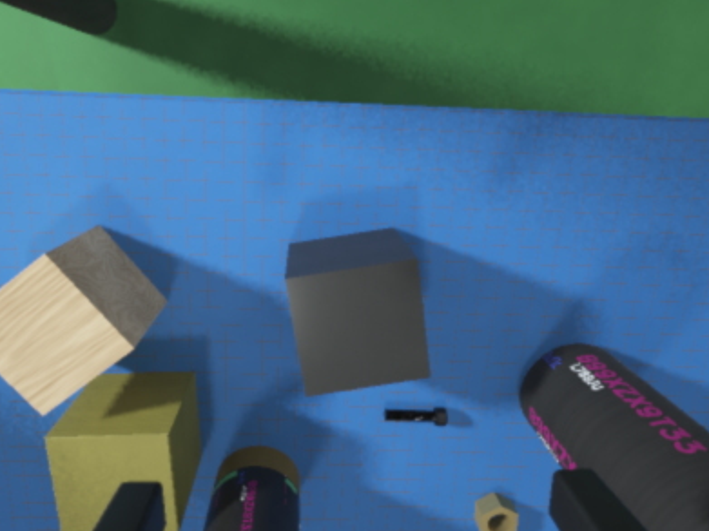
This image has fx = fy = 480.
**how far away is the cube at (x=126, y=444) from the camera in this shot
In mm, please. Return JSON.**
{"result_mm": 190}

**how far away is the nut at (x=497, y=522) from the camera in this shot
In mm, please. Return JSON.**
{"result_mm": 278}

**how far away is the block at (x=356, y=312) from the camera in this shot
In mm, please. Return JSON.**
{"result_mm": 181}

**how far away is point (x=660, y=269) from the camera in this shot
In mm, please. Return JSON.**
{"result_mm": 245}

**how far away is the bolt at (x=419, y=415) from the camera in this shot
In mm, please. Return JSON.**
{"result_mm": 249}

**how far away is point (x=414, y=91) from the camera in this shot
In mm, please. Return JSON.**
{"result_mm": 898}

